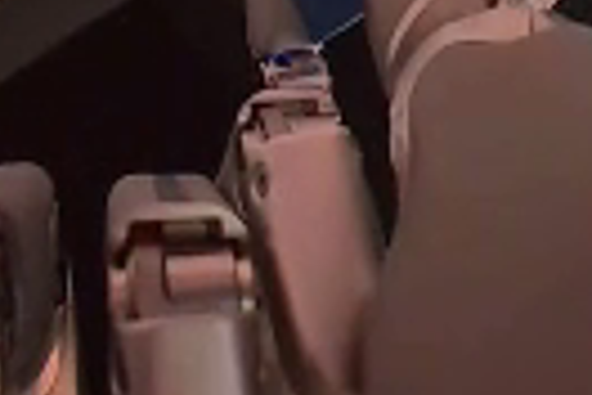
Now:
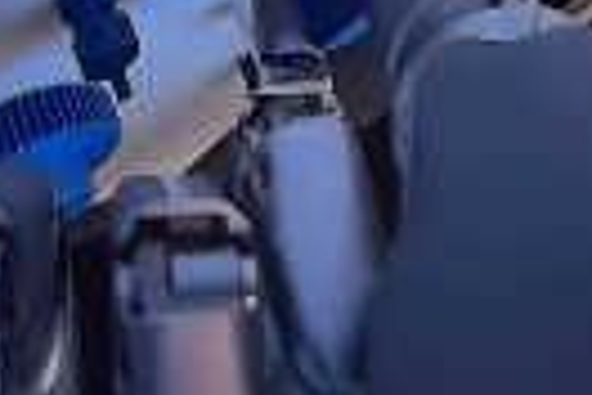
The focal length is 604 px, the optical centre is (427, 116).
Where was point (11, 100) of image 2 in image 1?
out of view
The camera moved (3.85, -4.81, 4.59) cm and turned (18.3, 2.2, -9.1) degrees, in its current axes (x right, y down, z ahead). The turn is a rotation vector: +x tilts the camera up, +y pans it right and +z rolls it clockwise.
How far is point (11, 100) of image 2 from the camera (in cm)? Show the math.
Same point in image 1: out of view, so can't triangulate
Depth by eye ≈ 13.2 cm
